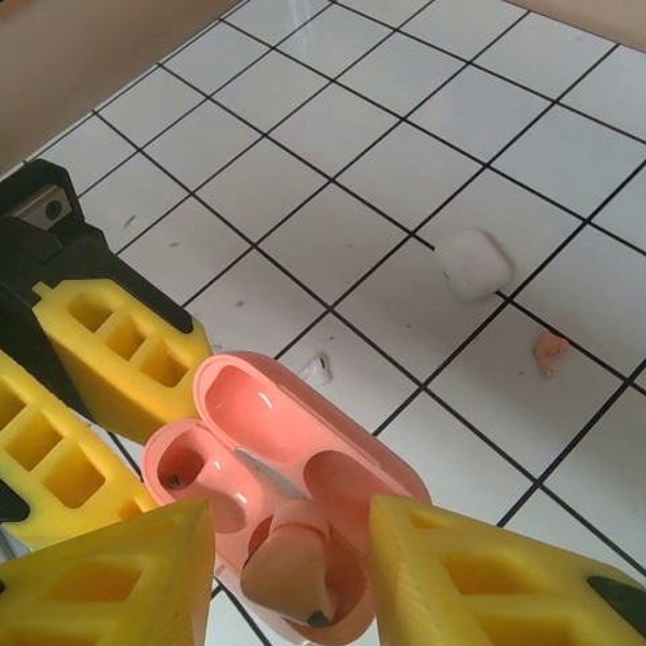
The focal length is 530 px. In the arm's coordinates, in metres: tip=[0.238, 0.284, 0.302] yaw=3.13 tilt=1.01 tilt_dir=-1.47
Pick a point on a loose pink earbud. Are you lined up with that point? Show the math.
Loose pink earbud: at (549, 350)
Going straight down, the gripper lands at: (300, 534)
Gap right in the picture ≈ 0.146 m
Gap up in the picture ≈ 0.167 m
Picture right, in the arm's axes = (cos(yaw), sin(yaw)) = (cos(3.13), sin(3.13)) = (-1.000, 0.012)
Picture up, in the arm's axes = (-sin(yaw), cos(yaw)) = (-0.012, -1.000)
Move = gap right × picture right + gap up × picture up = 0.146 × (-1.000, 0.012) + 0.167 × (-0.012, -1.000) = (-0.148, -0.165) m
Goal = tip + move = (0.238, 0.284) + (-0.148, -0.165) = (0.090, 0.119) m
Length of the move = √((-0.148)² + (-0.165)²) = 0.222 m
Lined up (within 0.02 m)? 0.222 ≥ 0.02, so no
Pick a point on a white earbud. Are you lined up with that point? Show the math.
White earbud: at (318, 372)
Going straight down, the gripper lands at: (300, 534)
Gap right in the picture ≈ -0.026 m, after correcting for the viewing angle (in raw pixels, the point is right of the landing spot)
Gap up in the picture ≈ 0.168 m
Picture right, in the arm's axes = (cos(yaw), sin(yaw)) = (cos(3.13), sin(3.13)) = (-1.000, 0.012)
Picture up, in the arm's axes = (-sin(yaw), cos(yaw)) = (-0.012, -1.000)
Move = gap right × picture right + gap up × picture up = -0.026 × (-1.000, 0.012) + 0.168 × (-0.012, -1.000) = (0.024, -0.168) m
Goal = tip + move = (0.238, 0.284) + (0.024, -0.168) = (0.262, 0.116) m
Length of the move = √(0.024² + (-0.168)²) = 0.170 m
Lined up (within 0.02 m)? 0.170 ≥ 0.02, so no
